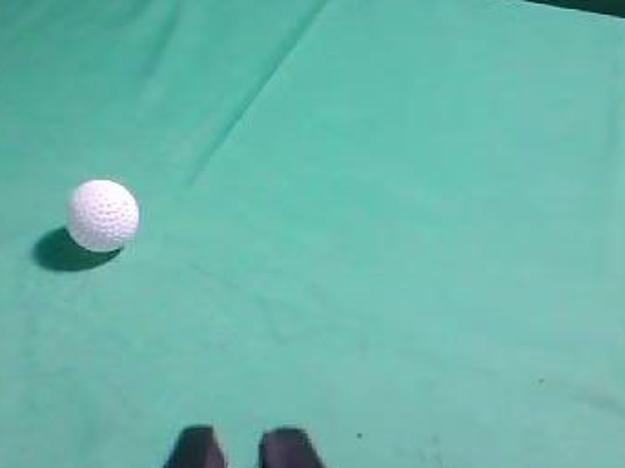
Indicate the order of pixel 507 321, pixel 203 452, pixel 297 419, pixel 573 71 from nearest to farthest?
1. pixel 203 452
2. pixel 297 419
3. pixel 507 321
4. pixel 573 71

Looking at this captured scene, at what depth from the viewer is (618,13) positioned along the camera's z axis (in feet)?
2.38

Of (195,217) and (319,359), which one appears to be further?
(195,217)

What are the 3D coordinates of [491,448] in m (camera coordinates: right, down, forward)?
(0.081, 0.098, 0.418)

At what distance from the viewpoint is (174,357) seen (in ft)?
1.49

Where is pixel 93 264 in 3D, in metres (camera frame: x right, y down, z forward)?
(-0.124, 0.018, 0.501)

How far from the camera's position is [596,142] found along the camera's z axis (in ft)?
1.92

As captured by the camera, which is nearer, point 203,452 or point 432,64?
point 203,452

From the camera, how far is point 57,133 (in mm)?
593

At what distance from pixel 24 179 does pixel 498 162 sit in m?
0.30

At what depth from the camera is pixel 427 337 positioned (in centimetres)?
46.6

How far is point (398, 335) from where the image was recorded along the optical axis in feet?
1.53

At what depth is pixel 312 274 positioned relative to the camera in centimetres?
49.8

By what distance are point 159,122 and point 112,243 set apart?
13.6 centimetres

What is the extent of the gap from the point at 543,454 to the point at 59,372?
0.23 meters

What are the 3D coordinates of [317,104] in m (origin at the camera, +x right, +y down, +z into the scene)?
(0.004, -0.089, 0.616)

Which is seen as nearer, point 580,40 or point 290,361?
point 290,361

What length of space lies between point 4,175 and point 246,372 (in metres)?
0.23

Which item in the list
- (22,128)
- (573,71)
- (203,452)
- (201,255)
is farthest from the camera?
(573,71)

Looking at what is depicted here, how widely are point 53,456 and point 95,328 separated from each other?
7.8 cm

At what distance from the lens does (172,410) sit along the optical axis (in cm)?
43.0

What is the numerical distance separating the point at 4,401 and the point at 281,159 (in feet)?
0.77

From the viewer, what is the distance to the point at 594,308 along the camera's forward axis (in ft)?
1.58
